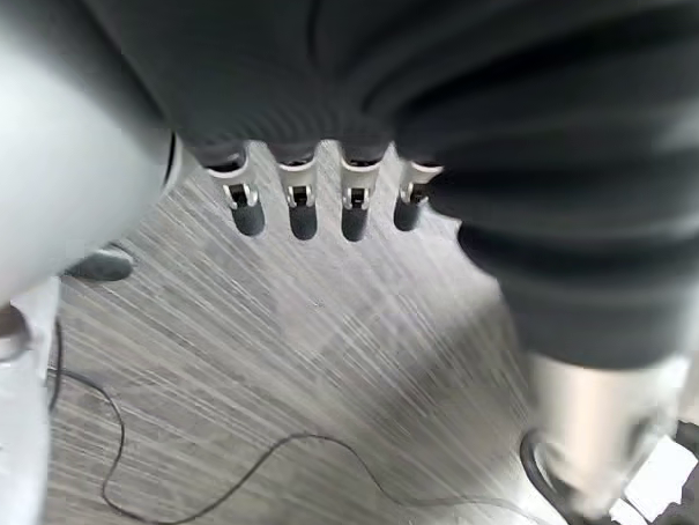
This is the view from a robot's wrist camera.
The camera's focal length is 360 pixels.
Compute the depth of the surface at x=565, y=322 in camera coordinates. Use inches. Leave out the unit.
2.6

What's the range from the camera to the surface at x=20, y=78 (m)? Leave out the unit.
0.113

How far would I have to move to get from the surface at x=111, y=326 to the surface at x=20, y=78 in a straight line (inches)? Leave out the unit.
26.4

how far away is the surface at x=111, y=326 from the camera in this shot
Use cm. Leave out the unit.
66.6

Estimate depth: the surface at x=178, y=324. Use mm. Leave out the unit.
714

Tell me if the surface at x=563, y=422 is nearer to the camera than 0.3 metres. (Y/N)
Y

